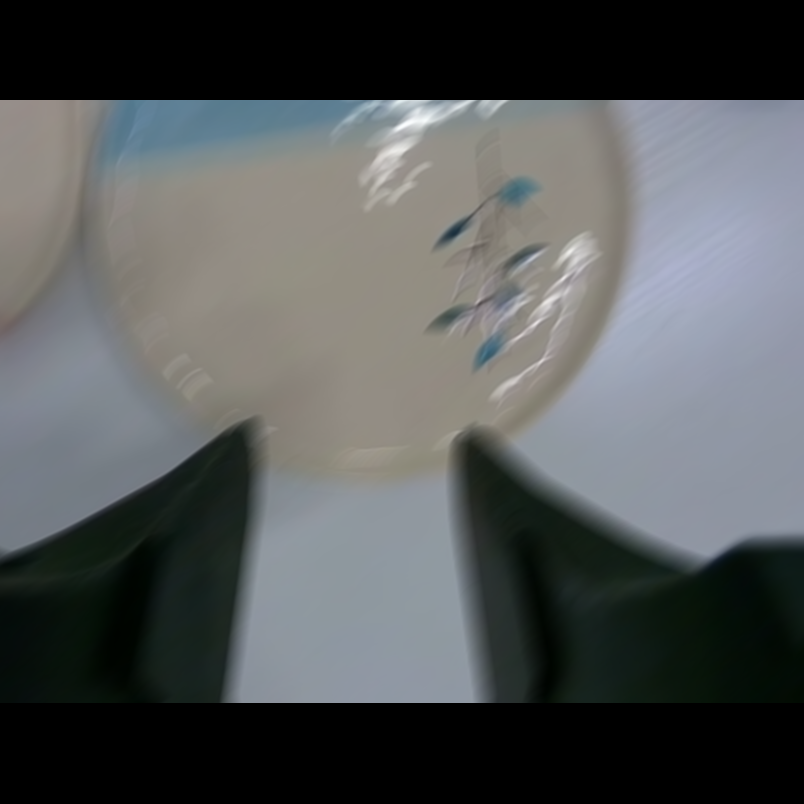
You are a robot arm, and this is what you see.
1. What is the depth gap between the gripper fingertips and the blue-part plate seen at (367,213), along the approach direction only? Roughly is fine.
0.13 m
